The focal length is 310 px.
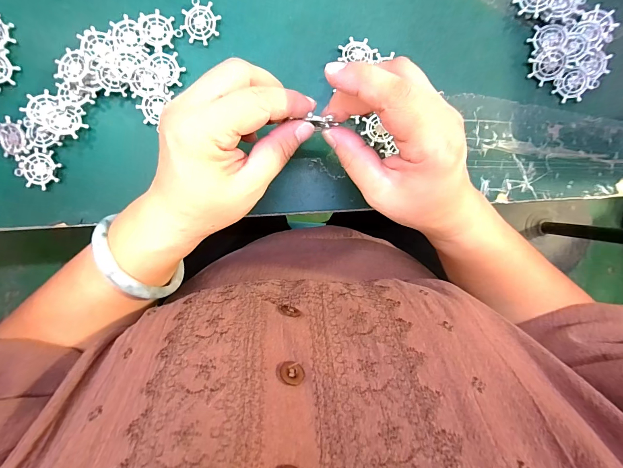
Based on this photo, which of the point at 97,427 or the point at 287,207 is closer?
the point at 97,427

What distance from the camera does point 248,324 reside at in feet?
0.60

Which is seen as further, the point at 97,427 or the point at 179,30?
the point at 179,30

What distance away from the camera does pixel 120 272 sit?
19.6cm

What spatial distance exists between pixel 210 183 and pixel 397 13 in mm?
225

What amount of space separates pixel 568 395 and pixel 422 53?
0.842 feet

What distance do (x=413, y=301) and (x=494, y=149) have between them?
6.47 inches

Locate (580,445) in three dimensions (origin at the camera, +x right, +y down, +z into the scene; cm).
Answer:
(11.6, 9.1, 14.1)

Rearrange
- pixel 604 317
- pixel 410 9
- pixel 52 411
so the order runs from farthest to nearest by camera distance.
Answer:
pixel 410 9
pixel 604 317
pixel 52 411

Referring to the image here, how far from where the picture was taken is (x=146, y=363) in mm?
168

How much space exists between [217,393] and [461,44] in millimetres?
316

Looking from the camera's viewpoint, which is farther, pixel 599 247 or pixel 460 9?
pixel 599 247

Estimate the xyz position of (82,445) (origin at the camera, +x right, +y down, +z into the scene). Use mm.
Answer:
(-98, 90, 138)

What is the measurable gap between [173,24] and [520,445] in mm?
352

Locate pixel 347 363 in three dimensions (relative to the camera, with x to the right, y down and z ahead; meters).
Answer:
(0.019, 0.068, 0.171)

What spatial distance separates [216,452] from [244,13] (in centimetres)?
30.0

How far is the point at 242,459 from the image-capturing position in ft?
0.43

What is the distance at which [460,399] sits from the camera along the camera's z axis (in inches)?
6.03

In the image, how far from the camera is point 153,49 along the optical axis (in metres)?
0.25

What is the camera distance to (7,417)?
16.9cm

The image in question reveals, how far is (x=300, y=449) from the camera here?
14.6 centimetres

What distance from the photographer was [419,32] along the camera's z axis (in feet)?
0.85

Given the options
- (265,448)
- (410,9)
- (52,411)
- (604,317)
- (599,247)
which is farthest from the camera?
(599,247)
